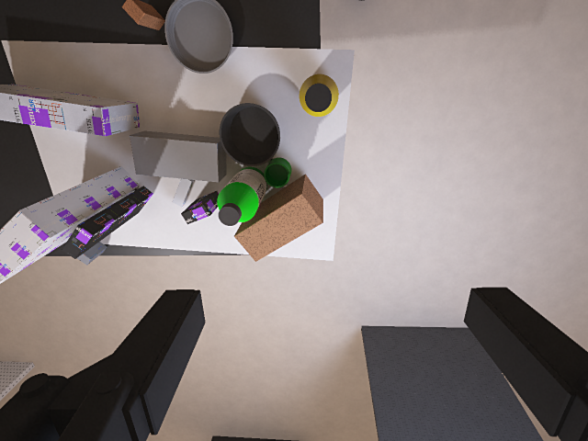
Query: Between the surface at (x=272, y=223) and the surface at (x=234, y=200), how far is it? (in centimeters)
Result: 7.1
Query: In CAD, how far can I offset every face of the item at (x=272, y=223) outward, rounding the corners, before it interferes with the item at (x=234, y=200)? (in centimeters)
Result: 0.9
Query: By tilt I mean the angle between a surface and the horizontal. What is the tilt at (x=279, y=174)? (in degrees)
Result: 0
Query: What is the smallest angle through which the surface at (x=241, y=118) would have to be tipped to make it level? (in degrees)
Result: 1
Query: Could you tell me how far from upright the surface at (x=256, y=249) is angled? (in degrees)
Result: 90
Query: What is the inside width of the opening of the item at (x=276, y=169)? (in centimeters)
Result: 3.8
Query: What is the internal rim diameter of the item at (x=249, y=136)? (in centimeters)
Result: 9.1
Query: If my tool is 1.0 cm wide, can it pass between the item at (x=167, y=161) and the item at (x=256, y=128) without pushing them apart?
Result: no
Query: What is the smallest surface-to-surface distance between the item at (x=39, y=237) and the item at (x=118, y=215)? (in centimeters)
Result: 0.5
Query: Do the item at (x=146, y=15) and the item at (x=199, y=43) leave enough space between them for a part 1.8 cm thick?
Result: no
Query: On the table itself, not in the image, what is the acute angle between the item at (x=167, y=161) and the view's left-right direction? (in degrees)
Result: 4
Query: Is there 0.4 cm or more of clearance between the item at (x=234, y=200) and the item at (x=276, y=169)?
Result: yes
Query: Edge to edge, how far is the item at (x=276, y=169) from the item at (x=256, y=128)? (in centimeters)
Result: 0.6
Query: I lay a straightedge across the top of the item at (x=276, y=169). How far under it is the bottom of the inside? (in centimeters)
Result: 3.0
